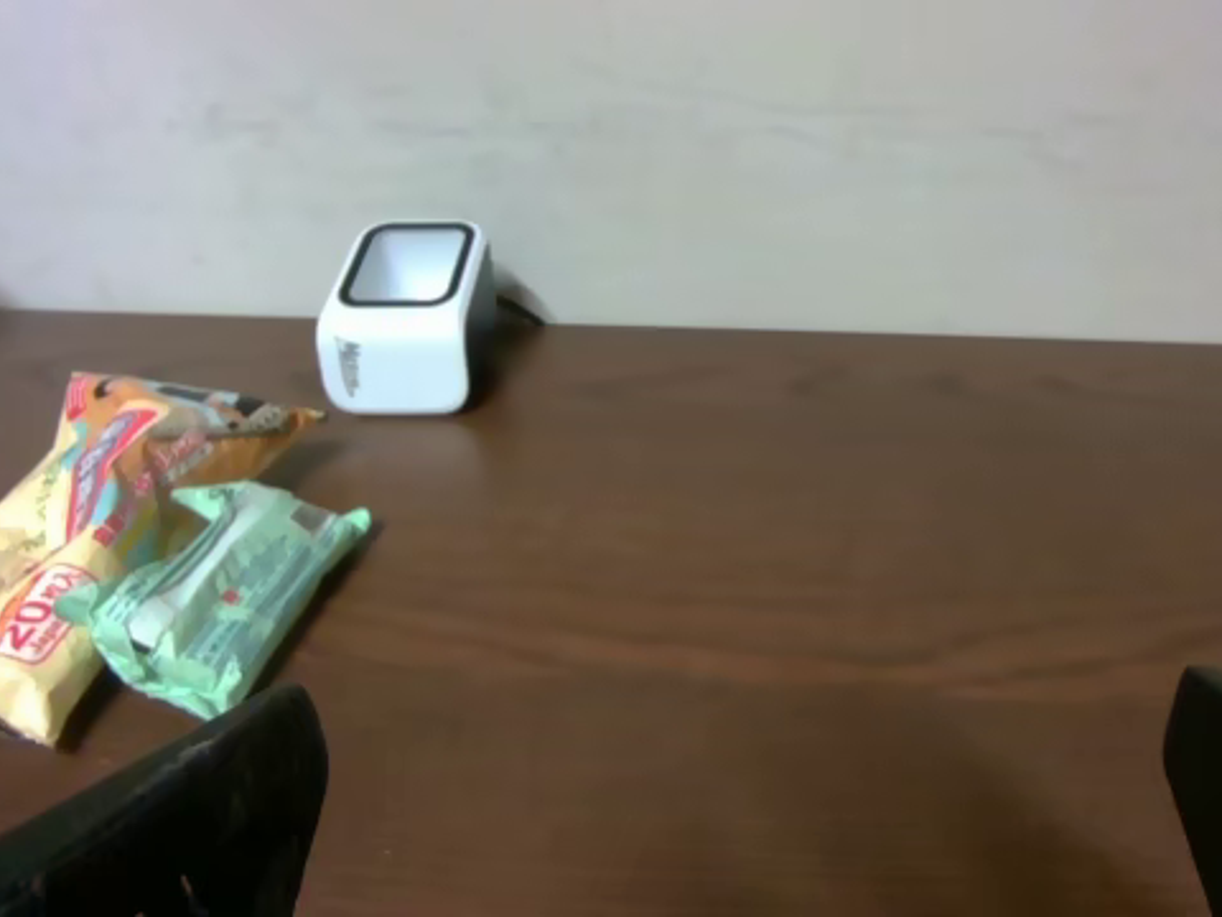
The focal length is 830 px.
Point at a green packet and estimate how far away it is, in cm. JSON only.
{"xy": [187, 622], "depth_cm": 30.0}
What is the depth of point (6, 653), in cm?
28.6
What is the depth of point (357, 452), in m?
0.466
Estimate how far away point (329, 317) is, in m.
0.475
